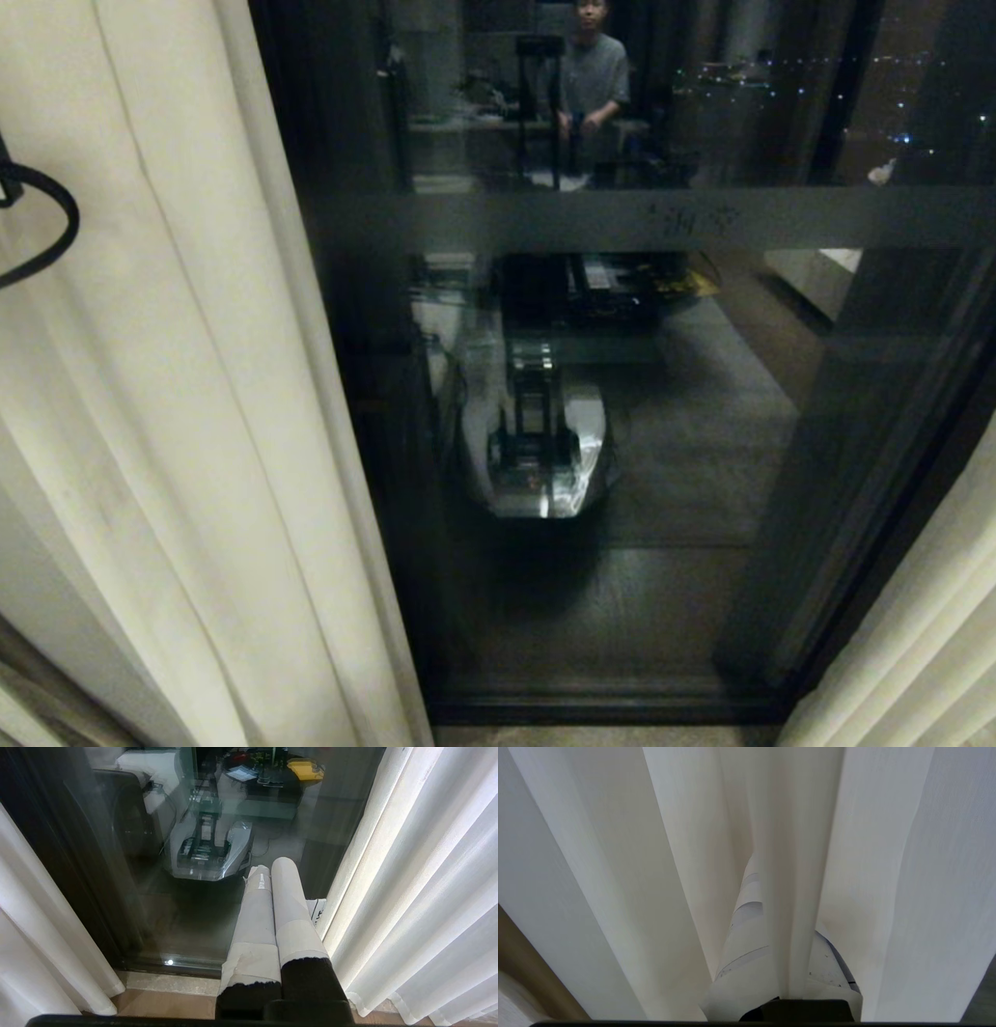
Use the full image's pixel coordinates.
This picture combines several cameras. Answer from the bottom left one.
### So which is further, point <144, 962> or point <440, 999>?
Point <144, 962>, it's more distant.

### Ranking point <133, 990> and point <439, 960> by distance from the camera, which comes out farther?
Point <133, 990> lies farther out.

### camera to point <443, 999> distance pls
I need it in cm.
About 88.3 cm.

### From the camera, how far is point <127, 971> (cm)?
Its depth is about 114.4 cm.

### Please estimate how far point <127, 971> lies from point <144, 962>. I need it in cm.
Around 8.6 cm.

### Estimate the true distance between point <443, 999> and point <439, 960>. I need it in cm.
I get 17.4 cm.

